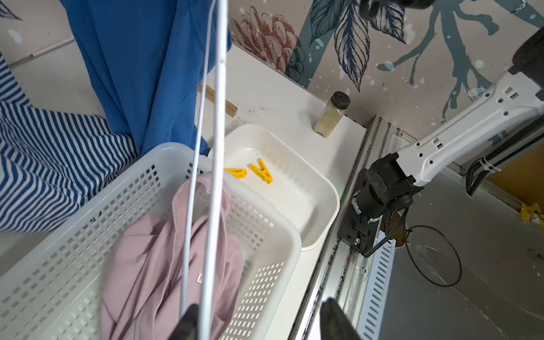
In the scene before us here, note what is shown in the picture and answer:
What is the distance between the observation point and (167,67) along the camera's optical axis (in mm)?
336

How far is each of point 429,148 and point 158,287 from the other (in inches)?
17.83

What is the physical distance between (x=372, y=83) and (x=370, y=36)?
0.120 m

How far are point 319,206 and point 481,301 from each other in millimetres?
370

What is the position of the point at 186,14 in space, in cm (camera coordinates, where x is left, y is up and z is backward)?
(9.8, 16.6, -29.3)

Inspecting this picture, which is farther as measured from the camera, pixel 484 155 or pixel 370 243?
pixel 484 155

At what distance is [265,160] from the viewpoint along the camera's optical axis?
0.576 meters

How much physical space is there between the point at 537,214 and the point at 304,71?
0.727m

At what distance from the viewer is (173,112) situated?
38.6 centimetres

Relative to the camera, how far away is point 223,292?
0.396 m

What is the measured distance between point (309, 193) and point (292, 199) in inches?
1.55

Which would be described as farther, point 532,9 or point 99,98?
point 532,9

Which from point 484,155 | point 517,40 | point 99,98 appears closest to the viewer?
point 99,98

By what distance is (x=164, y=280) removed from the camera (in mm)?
360

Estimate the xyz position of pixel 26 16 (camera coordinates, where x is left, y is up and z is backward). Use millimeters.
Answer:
(527, 308, -532)

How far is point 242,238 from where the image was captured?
17.87 inches

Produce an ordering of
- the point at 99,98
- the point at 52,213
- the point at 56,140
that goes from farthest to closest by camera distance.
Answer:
the point at 99,98 > the point at 56,140 > the point at 52,213

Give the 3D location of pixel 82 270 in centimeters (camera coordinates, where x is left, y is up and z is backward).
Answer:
(25.6, -12.6, -34.8)

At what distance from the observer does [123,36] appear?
33.6cm

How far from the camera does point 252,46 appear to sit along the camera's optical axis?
846mm

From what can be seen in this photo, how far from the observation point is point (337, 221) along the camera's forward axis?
1.844ft

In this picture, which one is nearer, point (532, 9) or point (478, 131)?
point (478, 131)

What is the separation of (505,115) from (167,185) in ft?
1.669
